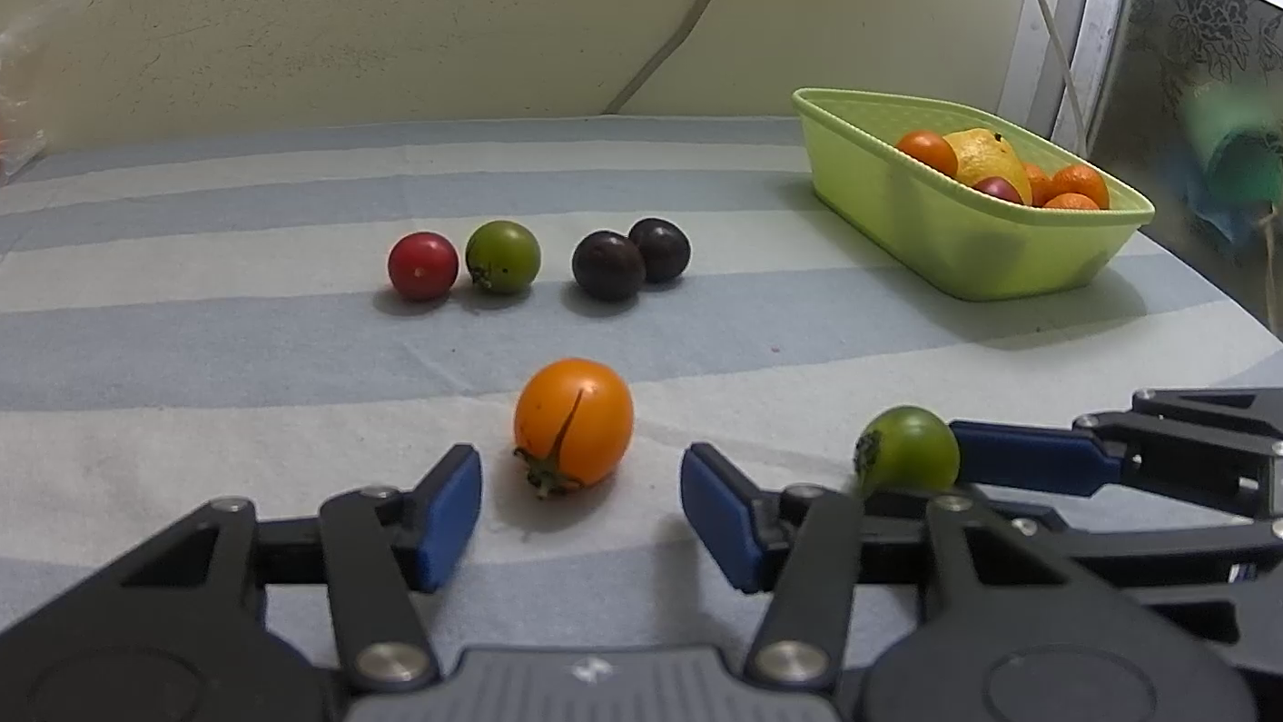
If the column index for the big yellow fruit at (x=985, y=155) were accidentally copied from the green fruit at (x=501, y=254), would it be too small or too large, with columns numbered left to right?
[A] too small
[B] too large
[A]
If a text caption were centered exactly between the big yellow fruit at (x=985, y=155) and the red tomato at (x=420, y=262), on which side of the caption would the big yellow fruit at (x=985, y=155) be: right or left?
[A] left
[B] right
[B]
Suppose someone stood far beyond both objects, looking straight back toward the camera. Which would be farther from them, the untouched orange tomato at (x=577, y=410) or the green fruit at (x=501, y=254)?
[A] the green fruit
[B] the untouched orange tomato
[B]
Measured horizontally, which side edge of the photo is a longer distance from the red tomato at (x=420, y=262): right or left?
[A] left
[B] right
[B]
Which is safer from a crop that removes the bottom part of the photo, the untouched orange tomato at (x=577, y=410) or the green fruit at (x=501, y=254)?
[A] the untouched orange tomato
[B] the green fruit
[B]
